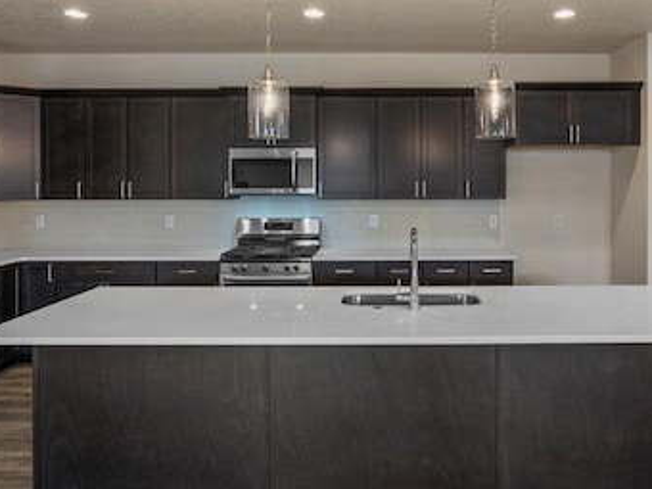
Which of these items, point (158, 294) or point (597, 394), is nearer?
point (597, 394)

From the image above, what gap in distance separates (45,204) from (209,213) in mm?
1485

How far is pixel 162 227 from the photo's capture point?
5.80 m

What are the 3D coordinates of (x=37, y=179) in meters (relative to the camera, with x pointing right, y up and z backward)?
(-2.40, 0.57, -5.45)

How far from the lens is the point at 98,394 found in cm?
296

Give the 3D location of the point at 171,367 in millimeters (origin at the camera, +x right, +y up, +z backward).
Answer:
(-673, -532, -2917)

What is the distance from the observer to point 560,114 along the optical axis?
4.78 meters

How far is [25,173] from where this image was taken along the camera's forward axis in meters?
5.40

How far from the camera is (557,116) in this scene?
15.7 feet

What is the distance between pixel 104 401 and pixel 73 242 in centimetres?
327

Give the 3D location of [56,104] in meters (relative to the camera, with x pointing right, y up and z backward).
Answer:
(-2.26, 1.20, -5.41)

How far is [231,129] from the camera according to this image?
17.4 feet

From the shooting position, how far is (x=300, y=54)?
5.55 metres

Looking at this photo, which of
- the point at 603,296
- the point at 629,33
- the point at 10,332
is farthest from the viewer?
the point at 629,33

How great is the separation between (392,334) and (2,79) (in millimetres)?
4884

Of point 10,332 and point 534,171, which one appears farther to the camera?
point 534,171

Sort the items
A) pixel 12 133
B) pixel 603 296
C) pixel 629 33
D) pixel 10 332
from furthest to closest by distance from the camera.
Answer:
pixel 12 133, pixel 629 33, pixel 603 296, pixel 10 332

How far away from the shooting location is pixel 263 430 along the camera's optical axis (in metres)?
2.90

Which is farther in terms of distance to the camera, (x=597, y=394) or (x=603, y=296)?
(x=603, y=296)

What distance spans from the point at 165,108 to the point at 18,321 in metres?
2.80

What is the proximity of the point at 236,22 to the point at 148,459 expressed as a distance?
296 cm

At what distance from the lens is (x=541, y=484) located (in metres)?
2.81

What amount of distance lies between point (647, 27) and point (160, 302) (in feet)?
12.6
